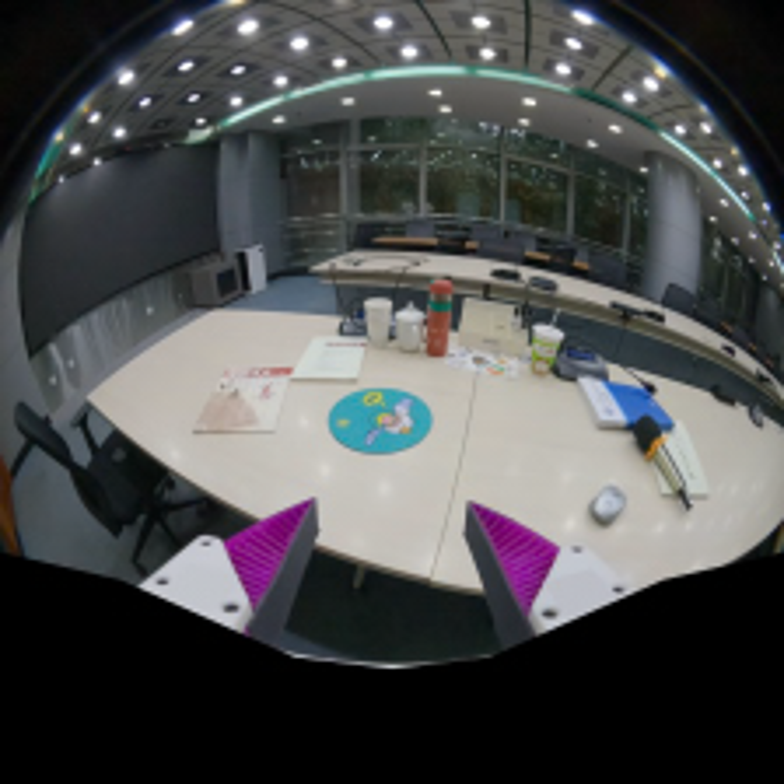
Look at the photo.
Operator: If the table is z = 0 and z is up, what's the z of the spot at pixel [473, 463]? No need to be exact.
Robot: 0 mm
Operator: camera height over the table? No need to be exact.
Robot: 417 mm
